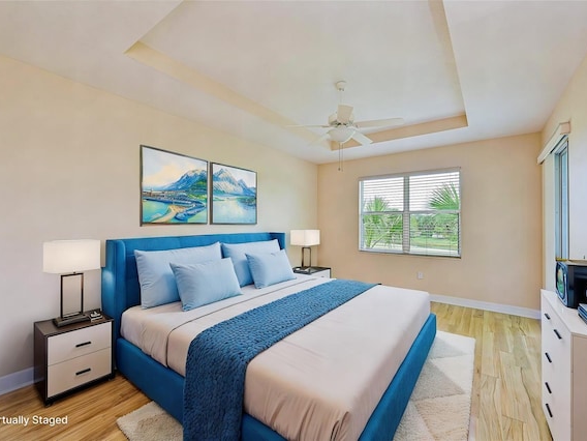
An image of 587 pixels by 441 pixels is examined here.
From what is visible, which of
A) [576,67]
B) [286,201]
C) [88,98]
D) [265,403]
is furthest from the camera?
[286,201]

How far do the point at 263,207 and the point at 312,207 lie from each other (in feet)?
4.87

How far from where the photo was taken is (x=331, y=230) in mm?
5591

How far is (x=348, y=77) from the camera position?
2.60m

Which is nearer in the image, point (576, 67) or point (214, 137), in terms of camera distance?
point (576, 67)

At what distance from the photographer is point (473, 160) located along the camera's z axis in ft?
13.3

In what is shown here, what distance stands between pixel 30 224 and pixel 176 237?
115cm

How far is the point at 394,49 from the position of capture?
218cm

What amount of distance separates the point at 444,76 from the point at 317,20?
4.74 feet

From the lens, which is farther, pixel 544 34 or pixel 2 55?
pixel 2 55

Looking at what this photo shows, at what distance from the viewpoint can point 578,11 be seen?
1581 mm

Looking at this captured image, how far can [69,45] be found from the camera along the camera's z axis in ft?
6.67

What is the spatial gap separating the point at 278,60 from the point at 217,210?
2013 millimetres

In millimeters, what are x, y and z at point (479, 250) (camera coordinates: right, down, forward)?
(2823, 447, 4048)

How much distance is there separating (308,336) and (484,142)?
403cm

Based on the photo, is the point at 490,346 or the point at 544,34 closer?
the point at 544,34

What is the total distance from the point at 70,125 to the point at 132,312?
172cm

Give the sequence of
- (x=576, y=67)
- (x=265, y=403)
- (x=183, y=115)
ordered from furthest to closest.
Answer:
(x=183, y=115), (x=576, y=67), (x=265, y=403)

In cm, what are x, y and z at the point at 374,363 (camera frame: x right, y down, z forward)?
(45, 80, 151)

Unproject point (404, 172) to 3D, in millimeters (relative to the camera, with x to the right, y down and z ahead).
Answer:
(1939, -836, 4685)

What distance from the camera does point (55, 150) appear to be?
240 centimetres

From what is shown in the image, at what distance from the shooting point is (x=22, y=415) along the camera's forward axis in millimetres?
1942

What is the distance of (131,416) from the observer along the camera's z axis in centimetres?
190
